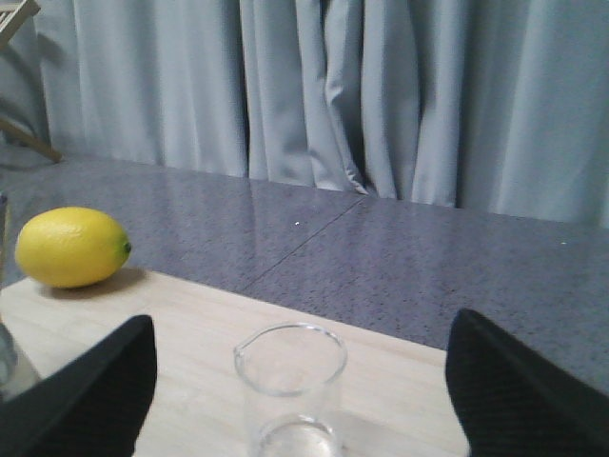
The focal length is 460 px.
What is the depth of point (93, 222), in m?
0.366
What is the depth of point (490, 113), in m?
0.556
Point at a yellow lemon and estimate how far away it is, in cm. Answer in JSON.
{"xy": [70, 247], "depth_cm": 35.2}
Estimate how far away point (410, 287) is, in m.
0.408
